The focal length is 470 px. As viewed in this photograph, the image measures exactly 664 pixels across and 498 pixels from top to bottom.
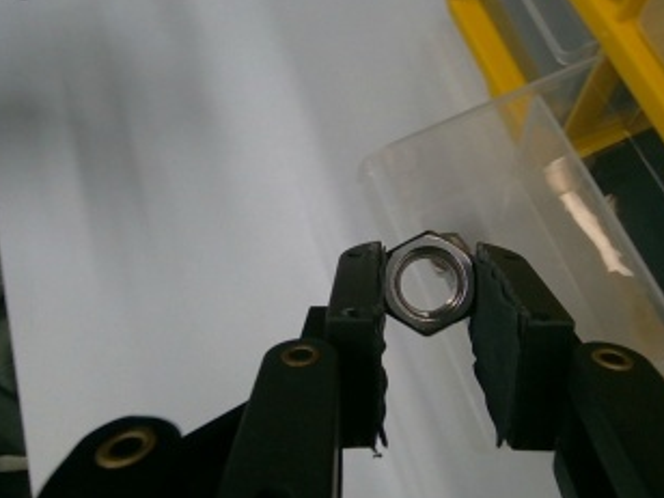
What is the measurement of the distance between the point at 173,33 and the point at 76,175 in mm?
126

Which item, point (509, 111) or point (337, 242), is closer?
point (509, 111)

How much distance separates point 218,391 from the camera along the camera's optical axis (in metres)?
0.275

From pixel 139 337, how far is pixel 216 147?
5.12 inches

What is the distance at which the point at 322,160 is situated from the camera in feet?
0.995

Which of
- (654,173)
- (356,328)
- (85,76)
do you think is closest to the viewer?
(356,328)

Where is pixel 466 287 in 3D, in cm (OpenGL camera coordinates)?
(2.7, -0.8, -9.0)

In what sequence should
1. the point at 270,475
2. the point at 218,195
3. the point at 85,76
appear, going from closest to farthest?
the point at 270,475, the point at 218,195, the point at 85,76

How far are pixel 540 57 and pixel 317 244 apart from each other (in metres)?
0.161

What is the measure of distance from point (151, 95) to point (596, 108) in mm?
290

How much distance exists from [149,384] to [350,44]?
0.835 feet

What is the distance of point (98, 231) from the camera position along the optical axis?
32.3 centimetres

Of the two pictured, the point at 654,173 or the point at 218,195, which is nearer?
the point at 654,173

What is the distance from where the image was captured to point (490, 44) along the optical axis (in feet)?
0.905

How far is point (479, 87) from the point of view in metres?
0.295

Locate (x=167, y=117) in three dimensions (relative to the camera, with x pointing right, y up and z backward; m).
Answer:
(-0.113, 0.092, -0.338)

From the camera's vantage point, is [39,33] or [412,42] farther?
[39,33]

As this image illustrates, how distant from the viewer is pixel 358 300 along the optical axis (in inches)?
3.08

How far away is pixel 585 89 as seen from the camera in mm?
194

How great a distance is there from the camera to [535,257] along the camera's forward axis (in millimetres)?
256

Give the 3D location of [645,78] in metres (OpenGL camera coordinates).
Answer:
(0.110, 0.060, -0.153)

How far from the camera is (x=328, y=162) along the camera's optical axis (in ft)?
0.991

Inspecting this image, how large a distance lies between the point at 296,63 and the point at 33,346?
0.248 m
